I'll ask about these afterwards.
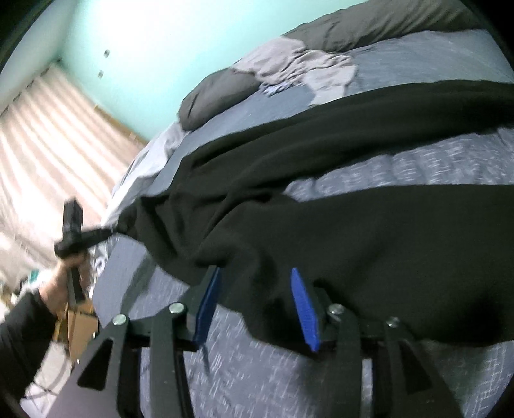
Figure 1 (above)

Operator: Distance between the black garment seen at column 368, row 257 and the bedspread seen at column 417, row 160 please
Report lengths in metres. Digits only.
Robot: 0.143
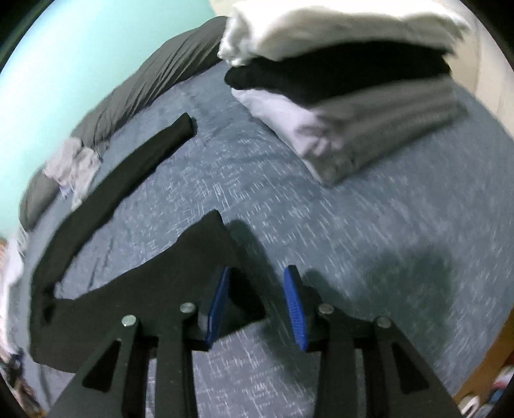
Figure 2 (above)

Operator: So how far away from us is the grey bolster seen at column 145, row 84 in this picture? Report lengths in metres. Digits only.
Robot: 0.601
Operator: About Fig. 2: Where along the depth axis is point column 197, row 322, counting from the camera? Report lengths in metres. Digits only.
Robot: 0.074
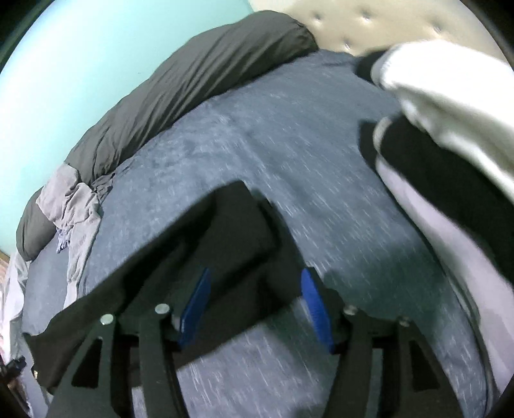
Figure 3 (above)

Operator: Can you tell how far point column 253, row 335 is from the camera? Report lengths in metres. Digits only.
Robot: 0.150
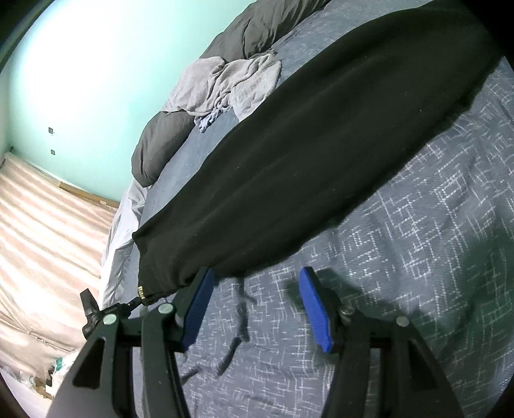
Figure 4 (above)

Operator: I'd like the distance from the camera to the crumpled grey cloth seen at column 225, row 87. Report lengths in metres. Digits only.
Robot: 0.493
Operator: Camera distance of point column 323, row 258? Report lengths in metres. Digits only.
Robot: 0.132
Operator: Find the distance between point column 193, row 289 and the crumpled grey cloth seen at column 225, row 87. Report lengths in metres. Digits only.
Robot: 0.593
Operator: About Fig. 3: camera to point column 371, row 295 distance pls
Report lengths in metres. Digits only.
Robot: 0.129
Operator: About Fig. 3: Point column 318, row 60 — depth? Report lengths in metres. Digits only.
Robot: 0.402
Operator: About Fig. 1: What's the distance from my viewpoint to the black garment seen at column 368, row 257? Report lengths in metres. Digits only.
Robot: 0.116
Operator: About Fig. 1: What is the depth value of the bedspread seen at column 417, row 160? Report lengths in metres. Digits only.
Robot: 0.156
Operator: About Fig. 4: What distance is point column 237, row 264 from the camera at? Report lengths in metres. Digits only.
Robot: 0.181
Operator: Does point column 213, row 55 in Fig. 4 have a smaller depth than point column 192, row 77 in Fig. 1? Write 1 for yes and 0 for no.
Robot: 1
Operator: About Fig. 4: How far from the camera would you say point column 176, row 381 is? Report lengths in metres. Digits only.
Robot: 0.044
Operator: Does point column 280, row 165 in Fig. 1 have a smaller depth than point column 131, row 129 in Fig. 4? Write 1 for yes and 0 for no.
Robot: 1
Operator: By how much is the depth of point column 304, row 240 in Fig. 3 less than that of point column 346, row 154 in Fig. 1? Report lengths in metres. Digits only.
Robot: 0.030
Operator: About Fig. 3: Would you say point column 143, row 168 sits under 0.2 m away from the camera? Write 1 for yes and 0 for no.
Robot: 0
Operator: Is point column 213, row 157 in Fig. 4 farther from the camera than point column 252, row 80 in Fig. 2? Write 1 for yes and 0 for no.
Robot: 1
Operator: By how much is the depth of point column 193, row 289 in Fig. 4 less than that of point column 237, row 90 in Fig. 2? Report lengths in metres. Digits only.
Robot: 0.178
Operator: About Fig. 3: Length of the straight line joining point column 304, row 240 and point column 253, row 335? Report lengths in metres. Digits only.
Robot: 0.099
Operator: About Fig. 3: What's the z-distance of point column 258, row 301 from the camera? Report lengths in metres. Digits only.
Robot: 0.159
